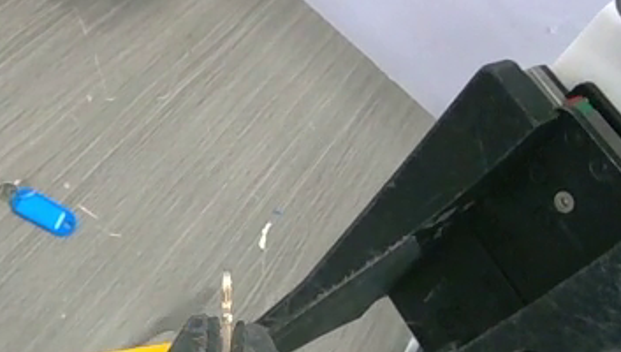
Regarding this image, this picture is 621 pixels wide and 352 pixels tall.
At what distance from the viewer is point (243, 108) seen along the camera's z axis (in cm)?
69.0

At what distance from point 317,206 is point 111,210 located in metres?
0.193

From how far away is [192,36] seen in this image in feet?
2.311

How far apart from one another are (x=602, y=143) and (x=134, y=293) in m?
0.400

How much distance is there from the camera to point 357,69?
810 mm

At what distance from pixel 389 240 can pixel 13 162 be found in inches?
15.82

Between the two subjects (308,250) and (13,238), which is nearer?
(13,238)

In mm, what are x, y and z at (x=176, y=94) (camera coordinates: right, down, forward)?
(-116, -70, 656)

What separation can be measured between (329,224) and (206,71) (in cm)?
17.7

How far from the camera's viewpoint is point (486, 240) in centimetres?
22.6

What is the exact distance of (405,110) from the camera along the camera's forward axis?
816 millimetres

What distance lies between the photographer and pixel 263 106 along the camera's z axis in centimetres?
70.3

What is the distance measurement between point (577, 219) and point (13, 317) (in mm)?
386

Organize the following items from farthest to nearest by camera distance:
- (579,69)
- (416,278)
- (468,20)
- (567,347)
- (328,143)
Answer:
(468,20) > (328,143) > (416,278) > (579,69) > (567,347)

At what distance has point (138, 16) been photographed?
680 millimetres

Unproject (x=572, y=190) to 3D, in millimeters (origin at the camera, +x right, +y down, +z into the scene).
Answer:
(66, 4, 202)

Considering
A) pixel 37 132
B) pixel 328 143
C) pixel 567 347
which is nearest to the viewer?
pixel 567 347

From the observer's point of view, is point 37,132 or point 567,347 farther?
point 37,132

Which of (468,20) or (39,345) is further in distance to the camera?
(468,20)

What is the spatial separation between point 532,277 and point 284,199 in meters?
0.449

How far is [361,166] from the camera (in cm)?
73.3

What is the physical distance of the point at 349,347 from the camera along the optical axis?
1.996 ft

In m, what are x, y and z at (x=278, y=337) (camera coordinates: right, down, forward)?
(-0.009, 0.046, 0.215)
